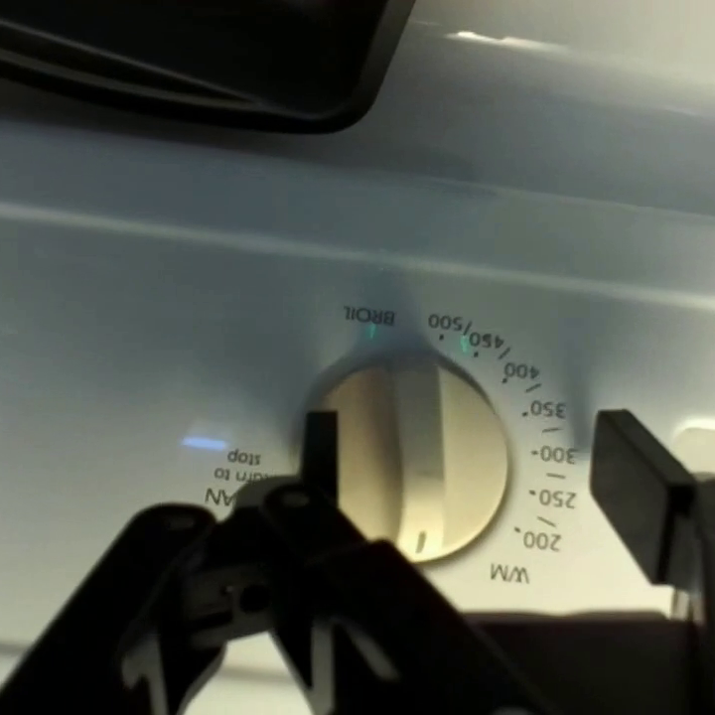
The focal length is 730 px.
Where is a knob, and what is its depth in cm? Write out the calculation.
Pixel: (421, 483)
Endpoints: (403, 359), (437, 557)
Apparent size = sqrt((437 - 403)**2 + (557 - 359)**2) = 201 px
Physical size ~ 4.8 cm
Depth = focal length * physical size / apparent size = 730 * 4.8 / 201 = 17.4 cm
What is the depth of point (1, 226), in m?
0.188
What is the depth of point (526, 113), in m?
0.289
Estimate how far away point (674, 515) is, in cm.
13.1
